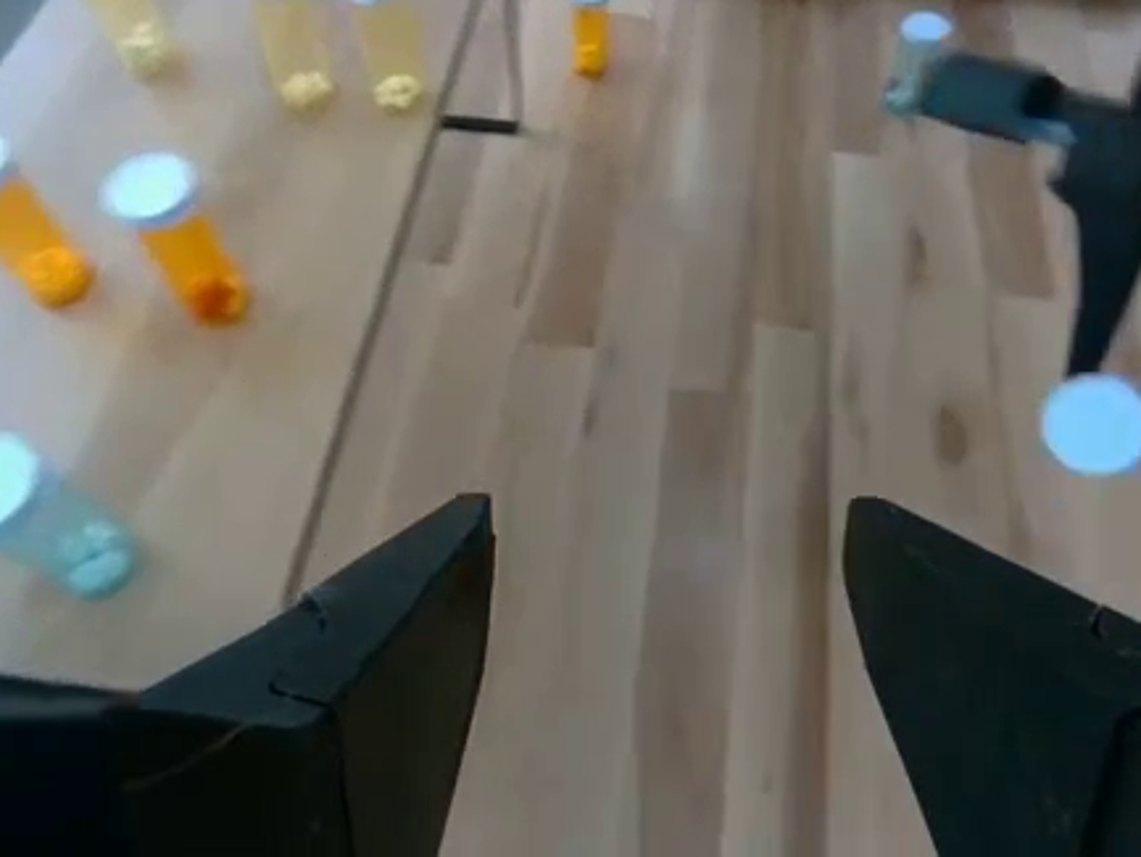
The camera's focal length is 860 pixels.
Is the right half of the image free of the white cap @ 148,193?
yes
If the white cap @ 148,193 were knocked straight sideways toward the farther of the photo's left and right edges, which edge would it head for, left or right?
right
